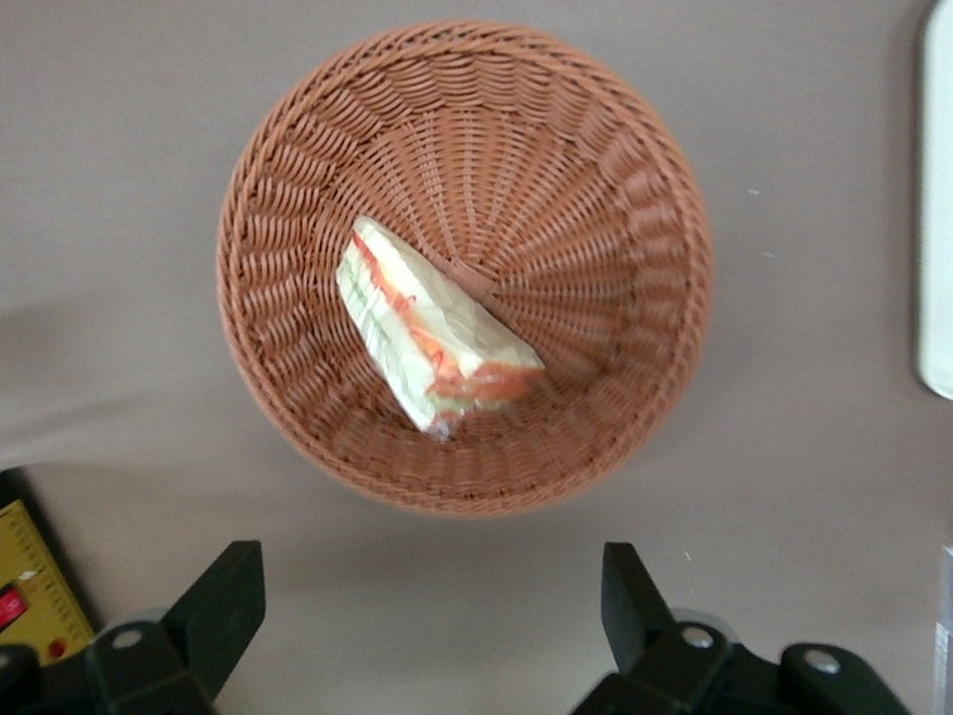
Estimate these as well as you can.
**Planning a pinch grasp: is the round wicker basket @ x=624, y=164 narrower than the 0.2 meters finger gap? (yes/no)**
no

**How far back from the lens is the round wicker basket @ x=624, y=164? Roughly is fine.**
34 centimeters

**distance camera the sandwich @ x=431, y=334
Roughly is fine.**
29 centimeters

